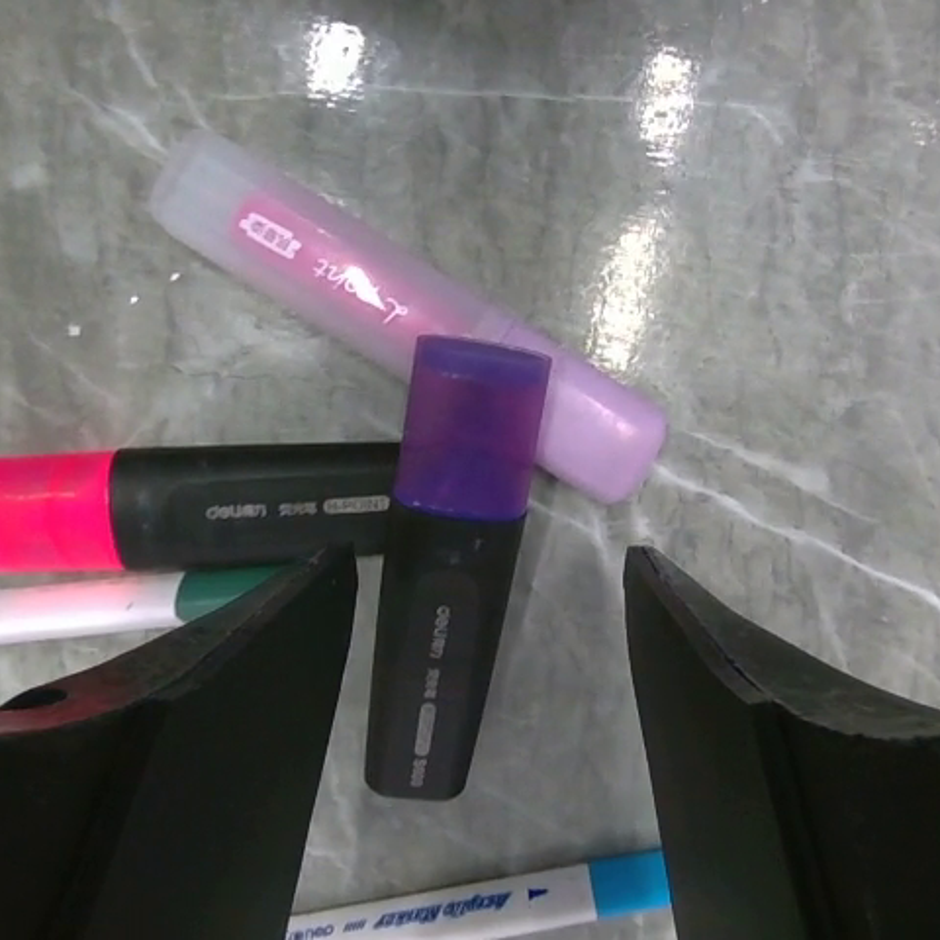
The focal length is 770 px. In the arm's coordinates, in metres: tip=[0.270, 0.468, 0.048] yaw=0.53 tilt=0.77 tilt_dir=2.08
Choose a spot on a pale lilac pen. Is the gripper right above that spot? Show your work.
Pale lilac pen: at (269, 230)
Going straight down, the gripper lands at: (485, 557)
Error right in the image ≈ -0.044 m
Error up in the image ≈ 0.065 m
Image right, in the arm's axes = (cos(yaw), sin(yaw)) = (cos(0.53), sin(0.53)) = (0.863, 0.506)
Image up, in the arm's axes = (-sin(yaw), cos(yaw)) = (-0.506, 0.863)
Move = error right × image right + error up × image up = -0.044 × (0.863, 0.506) + 0.065 × (-0.506, 0.863) = (-0.071, 0.034) m
New position = tip + move = (0.270, 0.468) + (-0.071, 0.034) = (0.199, 0.502) m
Distance to move = √((-0.071)² + 0.034²) = 0.079 m
Lined up (within 0.02 m)? 0.079 ≥ 0.02, so no
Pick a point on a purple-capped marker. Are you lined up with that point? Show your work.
Purple-capped marker: at (478, 392)
Going straight down, the gripper lands at: (485, 557)
Error right in the image ≈ -0.001 m
Error up in the image ≈ 0.032 m
Image right, in the arm's axes = (cos(yaw), sin(yaw)) = (cos(0.53), sin(0.53)) = (0.863, 0.506)
Image up, in the arm's axes = (-sin(yaw), cos(yaw)) = (-0.506, 0.863)
Move = error right × image right + error up × image up = -0.001 × (0.863, 0.506) + 0.032 × (-0.506, 0.863) = (-0.017, 0.027) m
New position = tip + move = (0.270, 0.468) + (-0.017, 0.027) = (0.253, 0.495) m
Distance to move = √((-0.017)² + 0.027²) = 0.032 m
Lined up (within 0.02 m)? 0.032 ≥ 0.02, so no
